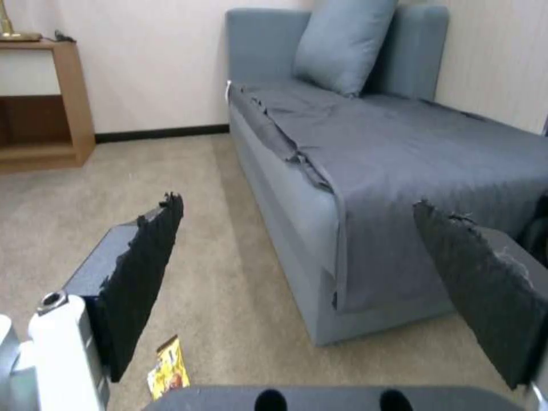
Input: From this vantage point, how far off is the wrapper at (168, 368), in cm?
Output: It's roughly 58.5 cm from the lens.
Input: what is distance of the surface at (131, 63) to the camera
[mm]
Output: 1635 mm.
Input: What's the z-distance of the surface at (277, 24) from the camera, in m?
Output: Looks like 1.647 m.
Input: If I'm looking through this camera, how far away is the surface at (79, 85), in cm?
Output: The camera is 150.2 cm from the surface at (79, 85).
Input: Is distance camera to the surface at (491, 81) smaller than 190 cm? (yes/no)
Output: yes
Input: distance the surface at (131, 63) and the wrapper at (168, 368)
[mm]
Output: Straight line: 1513 mm.
